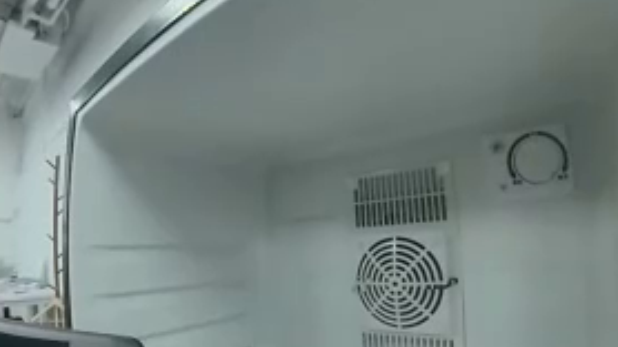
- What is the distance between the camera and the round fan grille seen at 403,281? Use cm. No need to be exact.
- Roughly 28 cm
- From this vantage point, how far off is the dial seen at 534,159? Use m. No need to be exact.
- Roughly 0.23 m
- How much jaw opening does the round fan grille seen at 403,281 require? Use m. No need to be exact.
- Roughly 0.08 m
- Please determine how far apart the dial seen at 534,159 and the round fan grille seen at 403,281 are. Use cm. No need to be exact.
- Roughly 15 cm
